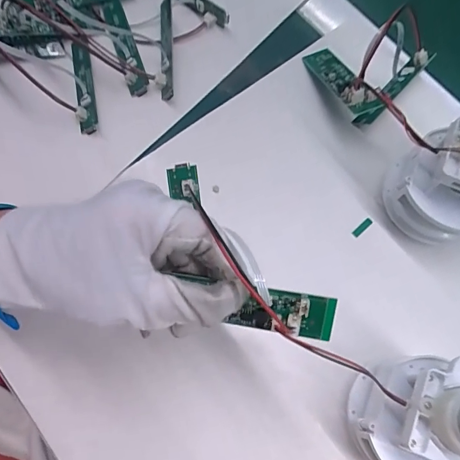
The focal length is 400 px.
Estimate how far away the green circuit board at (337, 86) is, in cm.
29.5
